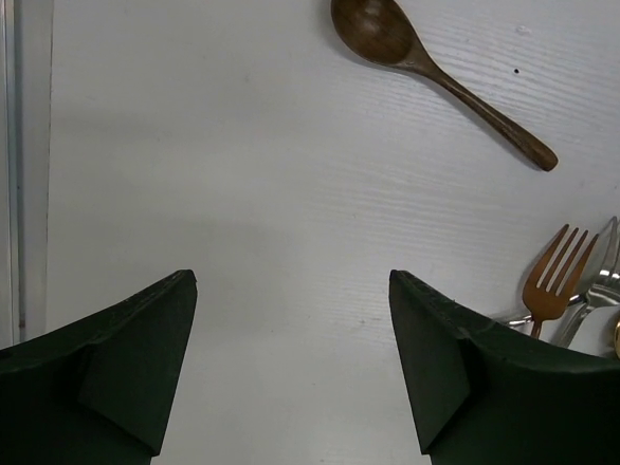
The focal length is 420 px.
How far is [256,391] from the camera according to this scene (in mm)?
278

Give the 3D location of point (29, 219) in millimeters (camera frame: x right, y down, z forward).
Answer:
(-172, -8, 248)

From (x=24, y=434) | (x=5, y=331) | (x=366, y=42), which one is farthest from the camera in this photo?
(x=5, y=331)

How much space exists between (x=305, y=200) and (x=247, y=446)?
7.12 inches

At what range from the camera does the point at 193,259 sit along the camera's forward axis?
25.0 cm

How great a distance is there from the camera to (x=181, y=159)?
233 millimetres

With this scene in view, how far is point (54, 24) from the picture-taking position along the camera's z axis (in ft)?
0.69

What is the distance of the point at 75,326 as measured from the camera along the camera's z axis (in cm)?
9.3

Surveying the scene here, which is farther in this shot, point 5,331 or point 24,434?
point 5,331

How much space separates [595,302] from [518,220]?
7.7 cm

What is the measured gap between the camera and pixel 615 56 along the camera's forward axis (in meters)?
0.24

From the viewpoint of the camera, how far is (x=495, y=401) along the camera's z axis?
0.07m

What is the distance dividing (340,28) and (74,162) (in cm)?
16.2

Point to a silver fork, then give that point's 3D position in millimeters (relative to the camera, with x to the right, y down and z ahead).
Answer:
(609, 271), at (192, 25, 264)

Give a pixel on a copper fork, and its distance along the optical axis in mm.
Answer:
(551, 281), 263 mm

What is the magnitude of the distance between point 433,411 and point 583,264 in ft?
0.70

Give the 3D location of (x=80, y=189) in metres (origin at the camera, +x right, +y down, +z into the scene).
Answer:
(-0.131, -0.024, 0.234)

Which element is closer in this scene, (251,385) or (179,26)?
(179,26)

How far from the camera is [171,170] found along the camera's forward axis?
0.770 ft
